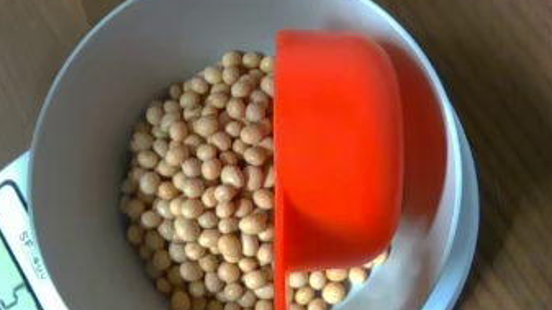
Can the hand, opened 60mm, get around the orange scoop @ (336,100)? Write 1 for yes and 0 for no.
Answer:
1
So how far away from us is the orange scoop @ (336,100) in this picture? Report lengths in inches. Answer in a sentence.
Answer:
Seen from the camera, the orange scoop @ (336,100) lies at a depth of 4.5in.
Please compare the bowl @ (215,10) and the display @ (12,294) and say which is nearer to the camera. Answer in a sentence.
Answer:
Looking at the bowl @ (215,10) and the display @ (12,294), what sits nearer the lens is the bowl.
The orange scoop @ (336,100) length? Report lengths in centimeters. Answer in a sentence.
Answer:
Physically, the orange scoop @ (336,100) is about 5.4cm in length.
